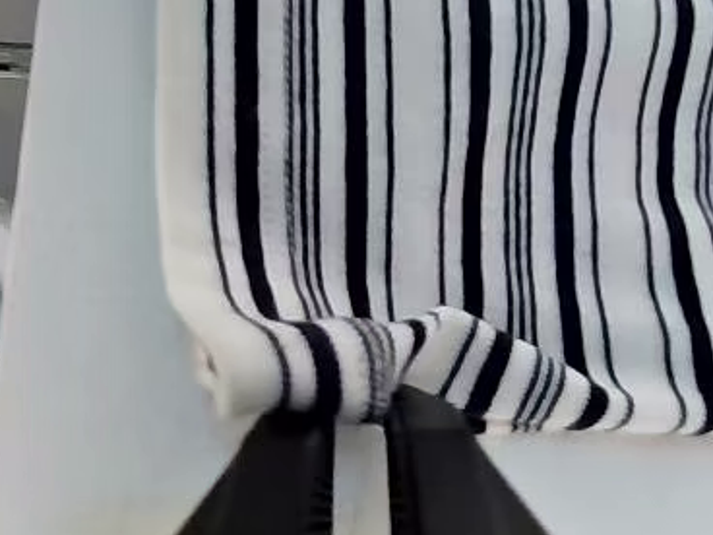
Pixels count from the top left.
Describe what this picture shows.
A dark two-fingered gripper is pinching the edge of a white fabric with black stripes, which lies on a pale surface.

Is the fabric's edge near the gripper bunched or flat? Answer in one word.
Bunched

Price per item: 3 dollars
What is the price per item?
3 dollars

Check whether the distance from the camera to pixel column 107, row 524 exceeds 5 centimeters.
yes

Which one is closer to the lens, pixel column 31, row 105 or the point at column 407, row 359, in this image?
the point at column 407, row 359

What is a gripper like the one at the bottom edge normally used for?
Grasping and holding objects

